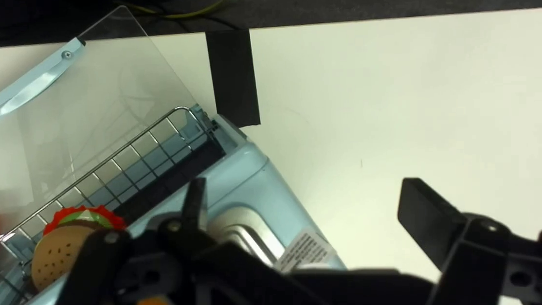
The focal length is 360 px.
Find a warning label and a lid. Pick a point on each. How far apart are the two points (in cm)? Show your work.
Warning label: at (309, 249), depth ≈ 19.1 cm
Lid: at (95, 93), depth ≈ 39.0 cm
Gap across the image ≈ 22.1 cm
Depth gap = 39.0 − 19.1 = 19.9 cm
Total distance = √(gap across the image² + depth gap²) = √(22.1² + 19.9²) = 29.7 cm
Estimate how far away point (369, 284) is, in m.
0.091
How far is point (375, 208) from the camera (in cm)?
48.4
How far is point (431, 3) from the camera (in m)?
1.183
